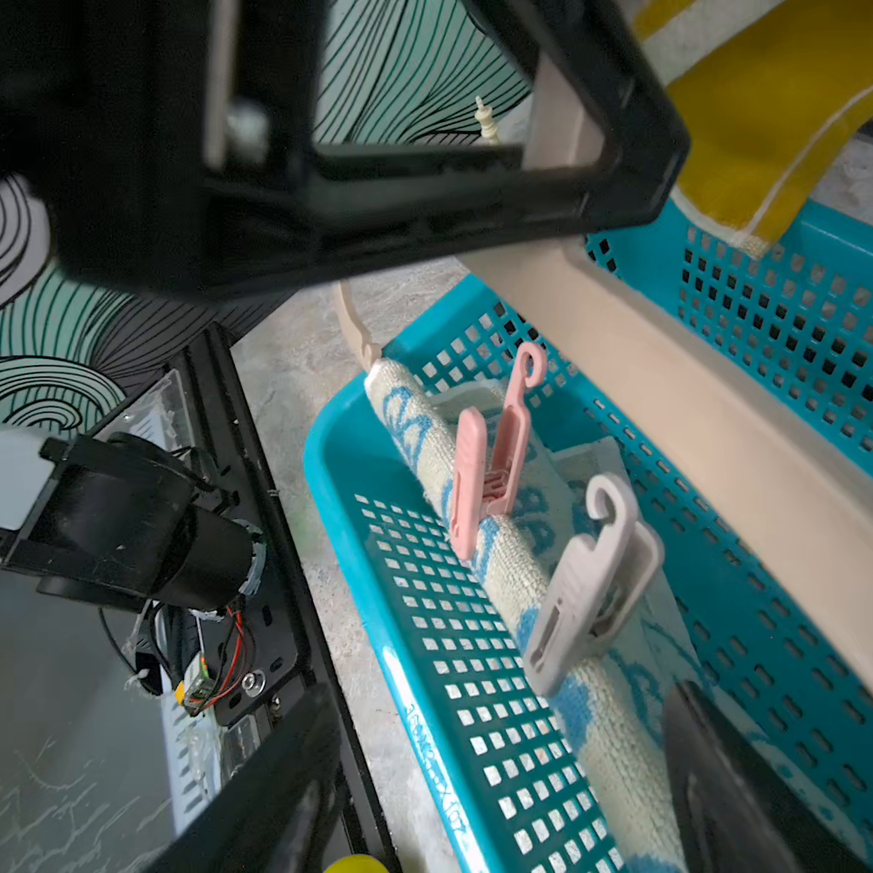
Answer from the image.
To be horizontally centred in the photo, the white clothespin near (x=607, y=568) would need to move left.
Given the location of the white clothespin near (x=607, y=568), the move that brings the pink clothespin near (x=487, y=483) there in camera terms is 28 millimetres to the right, 13 millimetres down and 47 millimetres back.
